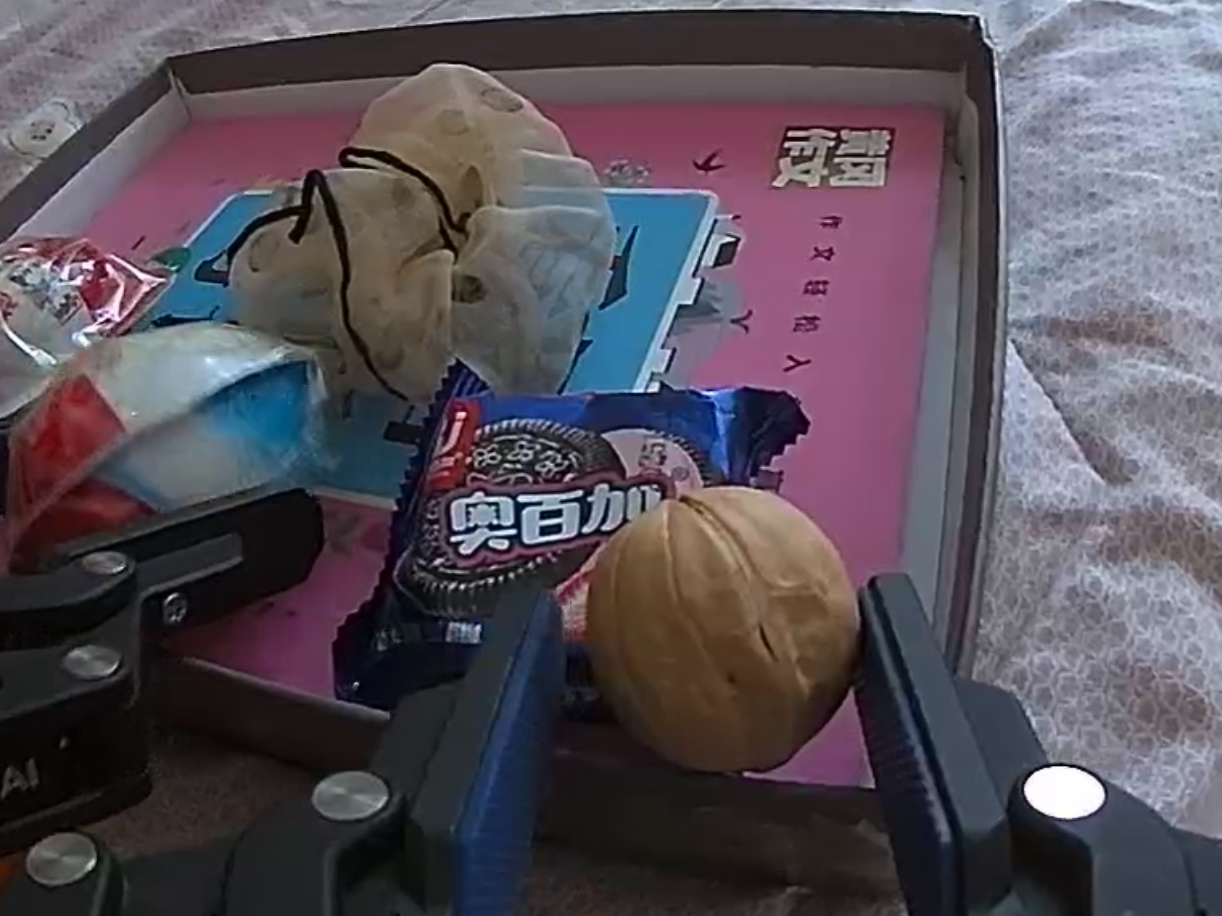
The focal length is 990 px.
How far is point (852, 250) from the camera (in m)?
0.232
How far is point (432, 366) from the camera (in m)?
0.186
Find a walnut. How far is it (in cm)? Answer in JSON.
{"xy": [728, 627], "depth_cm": 10.3}
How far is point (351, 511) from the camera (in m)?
0.187
